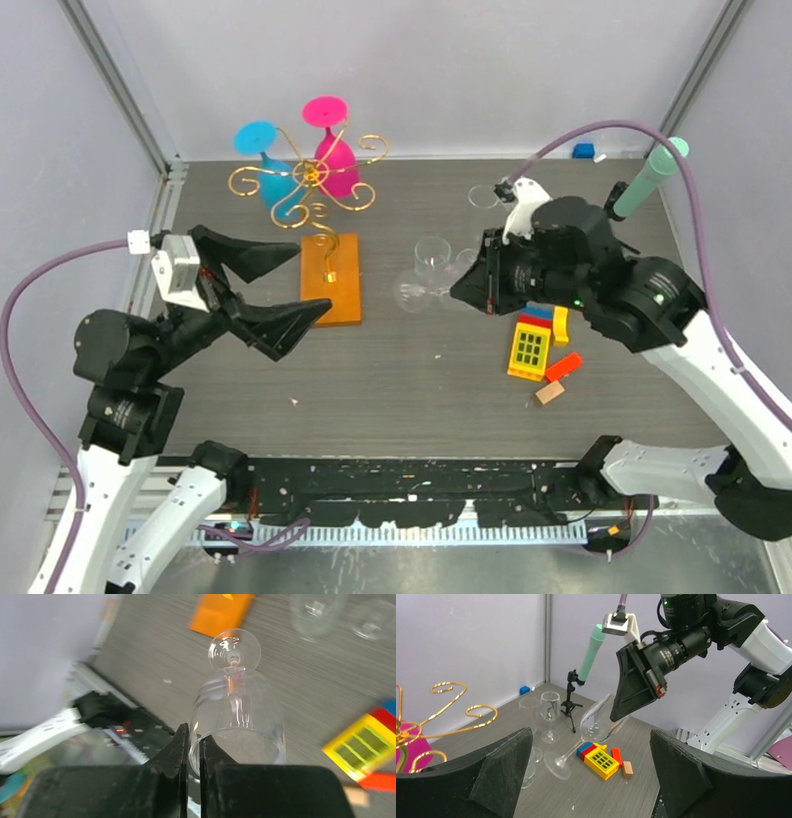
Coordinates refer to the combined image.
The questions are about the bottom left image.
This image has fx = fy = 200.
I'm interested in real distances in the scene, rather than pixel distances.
Input: I'd like to know the distance between the point at x=315, y=611 and the point at x=354, y=685. Roughly is fine. Say it as you would aloud.
Output: Sixteen centimetres
Input: Is the distance from the camera to the point at x=273, y=639 greater than the distance to the point at x=30, y=653?
Output: No
Input: Range to the point at x=33, y=626? Roughly is fine. Say it as you would aloud.
Output: Fifty-nine centimetres
Input: Is the gap between the camera and the point at x=315, y=611 smaller than 70 centimetres?
Output: Yes
Input: Checking: how far is the point at x=25, y=668 from the point at x=273, y=639? Roughly is fine. Say it as you would aloud.
Output: Seventy-three centimetres
Input: Which sits further from the lens, the point at x=354, y=685 or the point at x=25, y=668?
Output: The point at x=25, y=668
